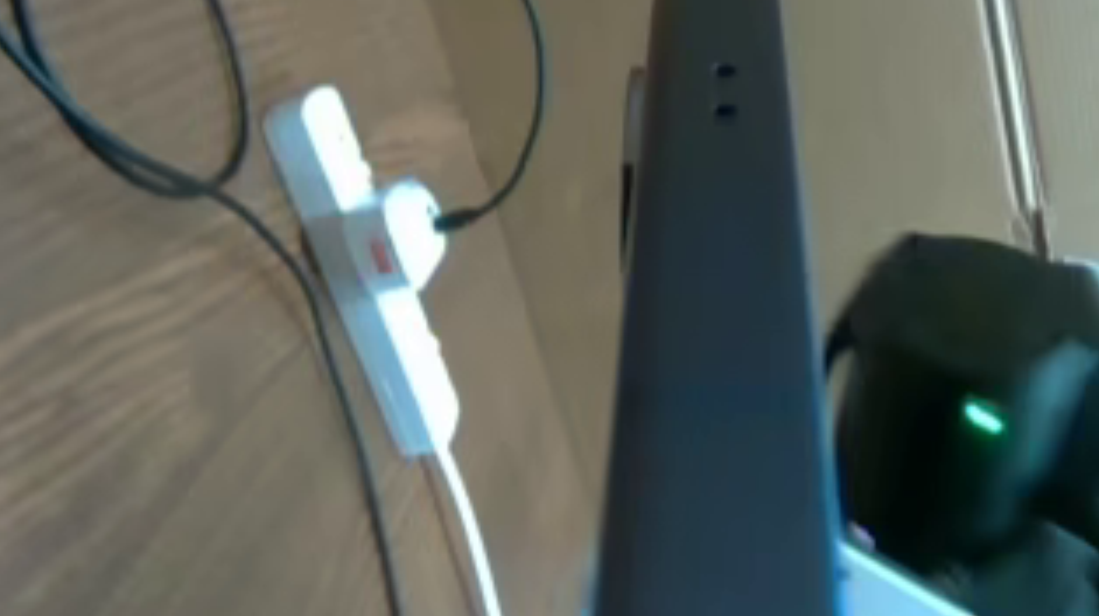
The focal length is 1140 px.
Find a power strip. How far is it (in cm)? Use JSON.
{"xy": [369, 225], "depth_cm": 58.1}
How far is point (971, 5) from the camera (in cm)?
90.9
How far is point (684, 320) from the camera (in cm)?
9.0
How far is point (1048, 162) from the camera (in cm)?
94.4
